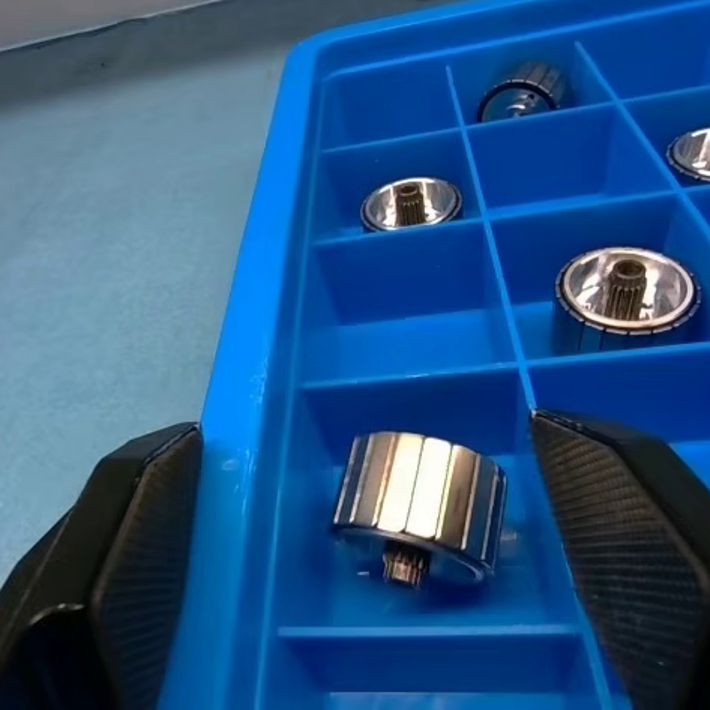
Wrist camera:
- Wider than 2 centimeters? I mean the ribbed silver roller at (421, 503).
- yes
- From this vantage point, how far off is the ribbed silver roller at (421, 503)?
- About 11.3 centimeters from the camera.
